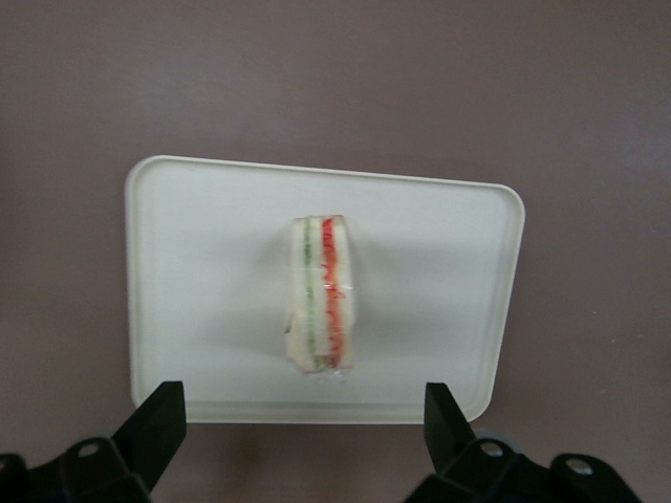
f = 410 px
What is the true 3D distance from pixel (x=334, y=208) to pixel (x=586, y=101) (mm)? Return JSON.
Answer: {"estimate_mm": 270}
Report the depth value at pixel (x=372, y=301). [mm] Return JSON.
Answer: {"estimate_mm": 418}
Compute the depth of pixel (x=137, y=314) in camera coordinates. [mm] Return JSON.
Answer: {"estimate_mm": 395}
